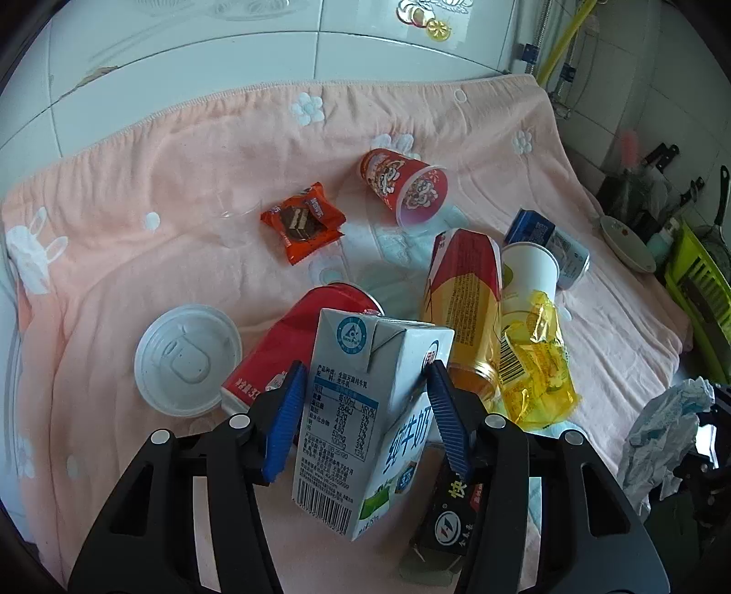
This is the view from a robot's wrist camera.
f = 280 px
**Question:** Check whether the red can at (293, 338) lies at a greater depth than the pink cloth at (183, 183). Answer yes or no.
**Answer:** No

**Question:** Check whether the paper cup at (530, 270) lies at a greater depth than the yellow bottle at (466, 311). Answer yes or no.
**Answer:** Yes

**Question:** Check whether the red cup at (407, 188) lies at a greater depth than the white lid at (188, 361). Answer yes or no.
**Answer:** Yes

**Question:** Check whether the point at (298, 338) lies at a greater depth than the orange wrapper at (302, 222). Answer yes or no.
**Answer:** No

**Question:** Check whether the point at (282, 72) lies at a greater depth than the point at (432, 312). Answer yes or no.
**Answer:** Yes

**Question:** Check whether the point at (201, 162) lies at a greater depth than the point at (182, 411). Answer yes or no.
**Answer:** Yes

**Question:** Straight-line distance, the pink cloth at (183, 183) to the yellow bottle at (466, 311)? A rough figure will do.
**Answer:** 30 cm

